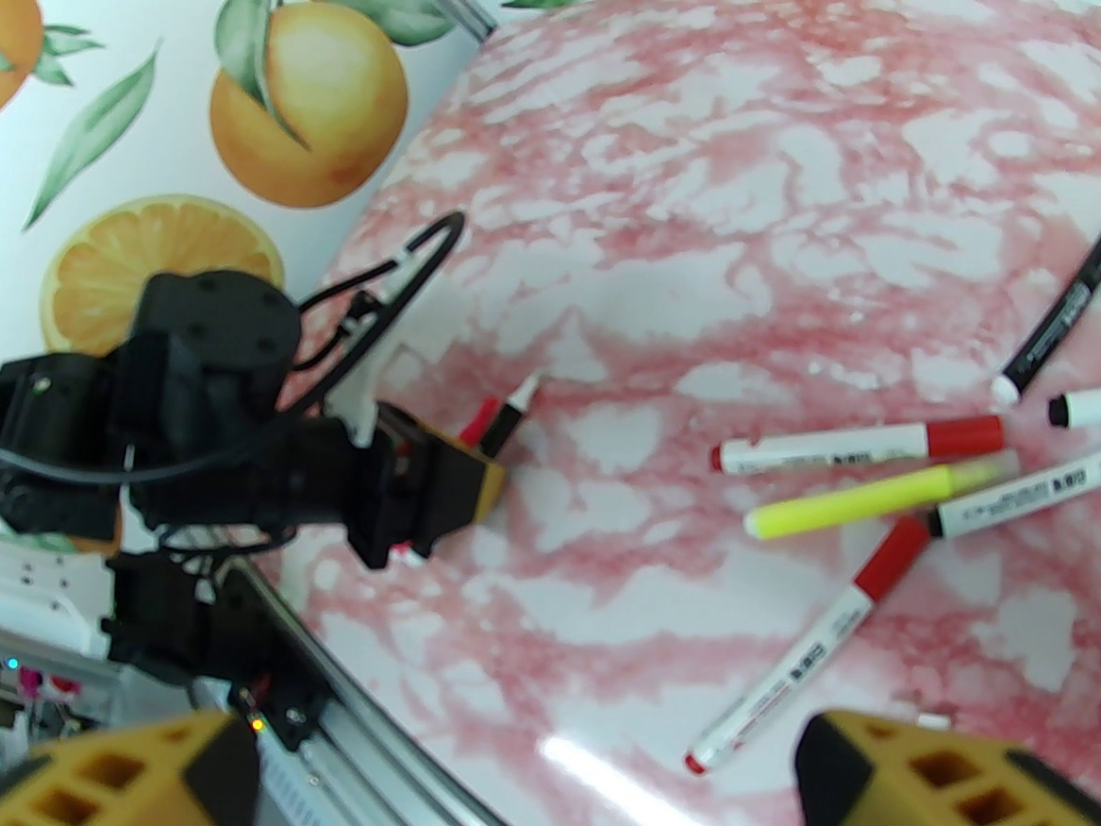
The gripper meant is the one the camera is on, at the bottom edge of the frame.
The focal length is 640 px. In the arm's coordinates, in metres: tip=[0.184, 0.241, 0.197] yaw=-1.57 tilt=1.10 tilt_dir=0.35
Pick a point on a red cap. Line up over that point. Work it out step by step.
Red cap: at (977, 434)
Going straight down, the gripper lands at: (794, 751)
Offset right in the picture ≈ 0.110 m
Offset up in the picture ≈ 0.111 m
Picture right, in the arm's axes = (cos(yaw), sin(yaw)) = (cos(-1.57), sin(-1.57)) = (0.001, -1.000)
Picture up, in the arm's axes = (-sin(yaw), cos(yaw)) = (1.000, 0.001)
Move = offset right · picture right + offset up · picture up = 0.110 · (0.001, -1.000) + 0.111 · (1.000, 0.001) = (0.111, -0.110) m
Target = tip + move = (0.184, 0.241) + (0.111, -0.110) = (0.295, 0.131) m
Length of the move = √(0.111² + (-0.110)²) = 0.156 m
Lined up before the move (within 0.02 m)? 0.156 ≥ 0.02, so no
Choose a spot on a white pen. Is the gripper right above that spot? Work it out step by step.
White pen: at (1007, 501)
Going straight down, the gripper lands at: (794, 751)
Offset right in the picture ≈ 0.114 m
Offset up in the picture ≈ 0.078 m
Picture right, in the arm's axes = (cos(yaw), sin(yaw)) = (cos(-1.57), sin(-1.57)) = (0.001, -1.000)
Picture up, in the arm's axes = (-sin(yaw), cos(yaw)) = (1.000, 0.001)
Move = offset right · picture right + offset up · picture up = 0.114 · (0.001, -1.000) + 0.078 · (1.000, 0.001) = (0.078, -0.114) m
Target = tip + move = (0.184, 0.241) + (0.078, -0.114) = (0.262, 0.127) m
Length of the move = √(0.078² + (-0.114)²) = 0.138 m
Lined up (within 0.02 m)? 0.138 ≥ 0.02, so no
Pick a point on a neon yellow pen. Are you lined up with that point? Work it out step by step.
Neon yellow pen: at (931, 484)
Going straight down, the gripper lands at: (794, 751)
Offset right in the picture ≈ 0.081 m
Offset up in the picture ≈ 0.097 m
Picture right, in the arm's axes = (cos(yaw), sin(yaw)) = (cos(-1.57), sin(-1.57)) = (0.001, -1.000)
Picture up, in the arm's axes = (-sin(yaw), cos(yaw)) = (1.000, 0.001)
Move = offset right · picture right + offset up · picture up = 0.081 · (0.001, -1.000) + 0.097 · (1.000, 0.001) = (0.097, -0.081) m
Target = tip + move = (0.184, 0.241) + (0.097, -0.081) = (0.281, 0.160) m
Length of the move = √(0.097² + (-0.081)²) = 0.126 m
Lined up (within 0.02 m)? 0.126 ≥ 0.02, so no
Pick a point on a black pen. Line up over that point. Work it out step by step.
Black pen: at (1041, 344)
Going straight down, the gripper lands at: (794, 751)
Offset right in the picture ≈ 0.159 m
Offset up in the picture ≈ 0.141 m
Picture right, in the arm's axes = (cos(yaw), sin(yaw)) = (cos(-1.57), sin(-1.57)) = (0.001, -1.000)
Picture up, in the arm's axes = (-sin(yaw), cos(yaw)) = (1.000, 0.001)
Move = offset right · picture right + offset up · picture up = 0.159 · (0.001, -1.000) + 0.141 · (1.000, 0.001) = (0.141, -0.159) m
Target = tip + move = (0.184, 0.241) + (0.141, -0.159) = (0.325, 0.082) m
Length of the move = √(0.141² + (-0.159)²) = 0.213 m
Lined up before the move (within 0.02 m)? 0.213 ≥ 0.02, so no
